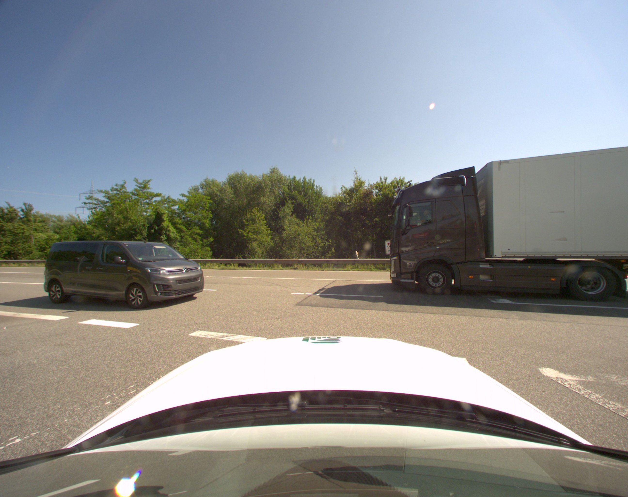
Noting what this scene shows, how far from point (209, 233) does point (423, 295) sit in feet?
125

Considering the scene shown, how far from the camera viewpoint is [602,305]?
577cm

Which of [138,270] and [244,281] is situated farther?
[244,281]

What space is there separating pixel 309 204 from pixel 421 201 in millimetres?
26678

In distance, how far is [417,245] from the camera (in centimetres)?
759

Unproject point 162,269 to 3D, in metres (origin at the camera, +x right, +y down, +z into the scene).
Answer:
(-4.70, 0.67, 7.08)

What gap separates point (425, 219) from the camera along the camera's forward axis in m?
7.66

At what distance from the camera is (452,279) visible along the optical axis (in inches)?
290

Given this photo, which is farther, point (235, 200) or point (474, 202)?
point (235, 200)

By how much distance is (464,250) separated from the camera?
7.18 metres

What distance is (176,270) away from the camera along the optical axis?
7.47m

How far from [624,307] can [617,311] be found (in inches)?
25.5

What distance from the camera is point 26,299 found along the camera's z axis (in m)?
7.96

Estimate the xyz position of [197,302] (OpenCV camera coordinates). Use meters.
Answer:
(-3.53, 1.60, 6.87)

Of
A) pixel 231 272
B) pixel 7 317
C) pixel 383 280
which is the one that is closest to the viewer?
pixel 7 317

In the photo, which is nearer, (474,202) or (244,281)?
(474,202)

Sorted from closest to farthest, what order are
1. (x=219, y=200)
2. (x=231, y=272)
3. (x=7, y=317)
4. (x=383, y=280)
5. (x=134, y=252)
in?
(x=7, y=317) → (x=134, y=252) → (x=383, y=280) → (x=231, y=272) → (x=219, y=200)

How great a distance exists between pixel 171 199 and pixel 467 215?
3330 centimetres

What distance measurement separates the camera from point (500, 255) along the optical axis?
22.8 feet

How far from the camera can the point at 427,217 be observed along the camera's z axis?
299 inches

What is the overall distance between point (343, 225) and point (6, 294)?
734 inches

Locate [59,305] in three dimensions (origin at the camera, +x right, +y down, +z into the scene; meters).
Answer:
(-7.65, 1.70, 6.94)

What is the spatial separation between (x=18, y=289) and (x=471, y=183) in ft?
60.4
